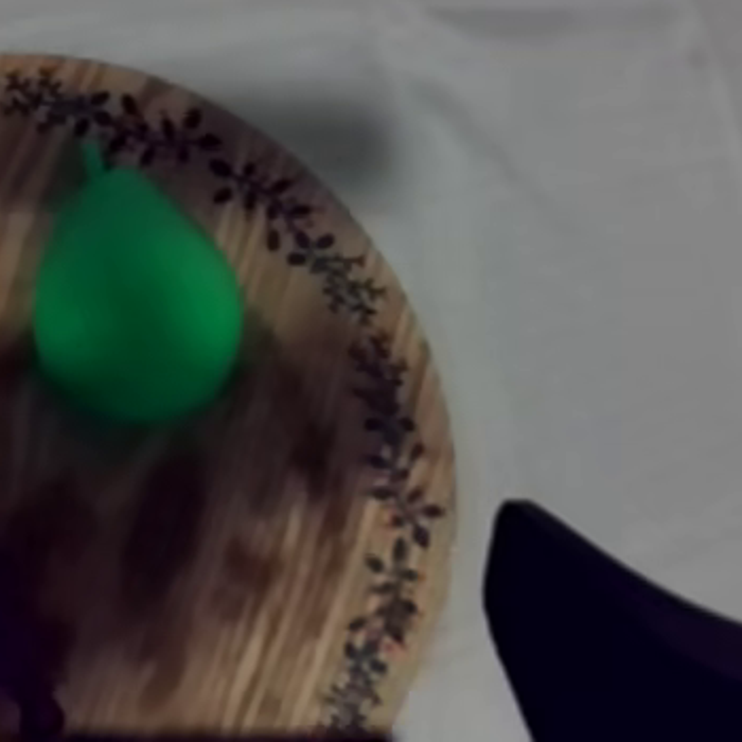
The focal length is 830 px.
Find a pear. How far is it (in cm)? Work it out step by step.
Position in the image: (138, 308)
Edges: (97, 412), (178, 207)
Apparent size = √((178 - 97)² + (412 - 207)²) = 220 px
Real size ≈ 6.4 cm
Depth = focal length · real size / apparent size = 830 · 6.4 / 220 = 24.1 cm
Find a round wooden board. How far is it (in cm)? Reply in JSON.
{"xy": [236, 535], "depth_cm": 27.4}
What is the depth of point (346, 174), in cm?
29.2
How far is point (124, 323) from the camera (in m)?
0.22
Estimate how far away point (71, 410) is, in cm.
26.4
